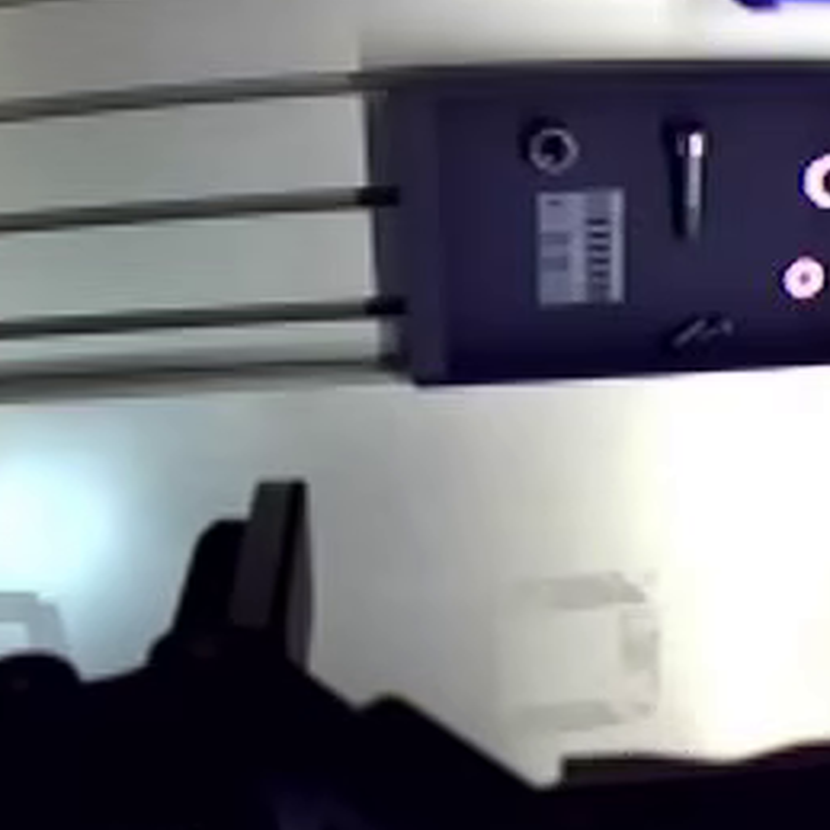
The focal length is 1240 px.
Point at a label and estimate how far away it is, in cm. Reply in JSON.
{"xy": [575, 254], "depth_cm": 51.9}
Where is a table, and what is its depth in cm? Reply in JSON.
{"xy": [4, 132], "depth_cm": 50.3}
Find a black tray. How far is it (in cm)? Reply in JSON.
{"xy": [453, 325], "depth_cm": 53.1}
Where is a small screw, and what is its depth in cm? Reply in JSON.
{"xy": [706, 334], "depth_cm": 53.0}
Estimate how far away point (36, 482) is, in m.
0.558
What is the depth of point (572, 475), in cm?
55.8
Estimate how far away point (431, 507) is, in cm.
56.5
